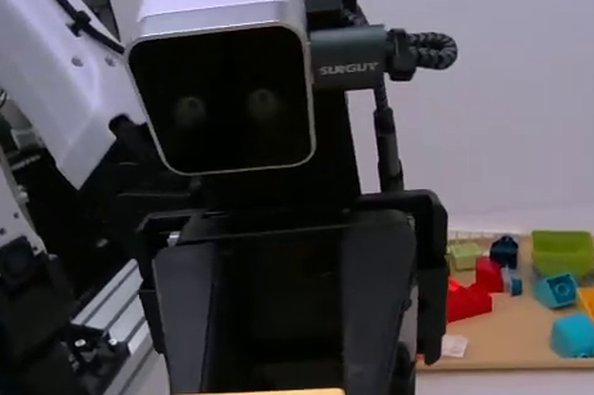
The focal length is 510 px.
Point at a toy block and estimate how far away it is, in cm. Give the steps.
Position in the image: (574, 336)
Opposite edges: (576, 313), (576, 357)
Apparent size = 357 - 313 = 44 px
Real size ≈ 4.2 cm
Distance from the camera = focal length · real size / apparent size = 510 · 4.2 / 44 = 48.7 cm
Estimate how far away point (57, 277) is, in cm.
41.7
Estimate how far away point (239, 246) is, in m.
0.149
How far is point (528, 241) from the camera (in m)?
0.659
